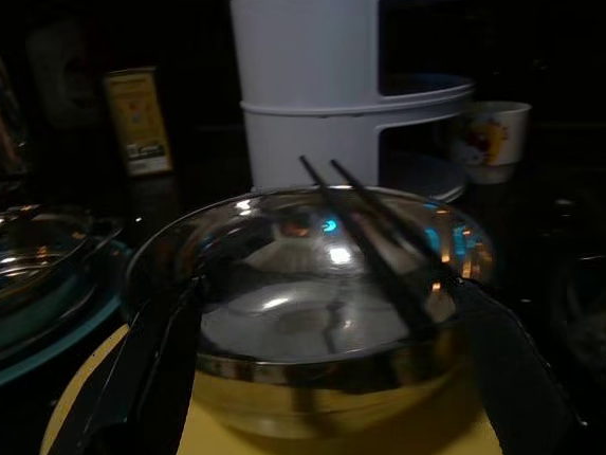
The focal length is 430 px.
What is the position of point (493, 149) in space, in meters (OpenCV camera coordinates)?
(0.212, -0.087, 0.476)

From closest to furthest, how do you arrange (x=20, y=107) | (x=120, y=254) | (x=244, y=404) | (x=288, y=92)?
(x=244, y=404) → (x=120, y=254) → (x=288, y=92) → (x=20, y=107)

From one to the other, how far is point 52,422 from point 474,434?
7.76 inches

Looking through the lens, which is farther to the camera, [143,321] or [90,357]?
[90,357]

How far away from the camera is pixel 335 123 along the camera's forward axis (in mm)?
365

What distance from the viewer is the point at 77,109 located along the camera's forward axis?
558mm

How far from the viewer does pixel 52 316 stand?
261mm

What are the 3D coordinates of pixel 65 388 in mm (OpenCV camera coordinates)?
(-131, 89, 230)

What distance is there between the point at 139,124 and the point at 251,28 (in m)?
0.298

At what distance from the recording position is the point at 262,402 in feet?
0.454

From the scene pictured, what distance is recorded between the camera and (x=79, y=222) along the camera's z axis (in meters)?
0.325

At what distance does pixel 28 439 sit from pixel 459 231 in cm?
23.1

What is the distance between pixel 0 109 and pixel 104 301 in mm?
387

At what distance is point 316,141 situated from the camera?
0.377 m

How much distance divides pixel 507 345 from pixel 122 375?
0.072 m

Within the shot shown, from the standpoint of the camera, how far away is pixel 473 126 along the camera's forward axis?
0.475 meters

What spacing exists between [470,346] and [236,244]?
16.3 centimetres

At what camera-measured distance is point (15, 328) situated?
24.6cm

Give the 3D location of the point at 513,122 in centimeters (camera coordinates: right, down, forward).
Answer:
(22.9, -11.4, 46.5)

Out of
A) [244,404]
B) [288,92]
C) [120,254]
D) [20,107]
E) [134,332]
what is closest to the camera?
[134,332]

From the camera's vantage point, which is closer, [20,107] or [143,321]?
[143,321]

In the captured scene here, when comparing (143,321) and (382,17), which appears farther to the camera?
(382,17)

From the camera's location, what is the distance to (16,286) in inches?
9.44
